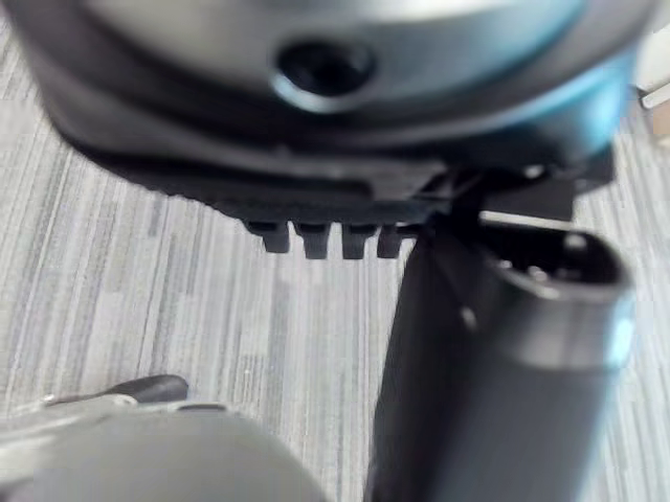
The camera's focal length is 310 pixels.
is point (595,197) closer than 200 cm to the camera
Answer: Yep
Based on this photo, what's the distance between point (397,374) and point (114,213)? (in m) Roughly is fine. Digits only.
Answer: 0.62
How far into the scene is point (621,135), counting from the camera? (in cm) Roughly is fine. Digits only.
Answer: 126
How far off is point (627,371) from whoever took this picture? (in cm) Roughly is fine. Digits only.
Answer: 100
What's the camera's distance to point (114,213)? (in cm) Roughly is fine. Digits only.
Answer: 52
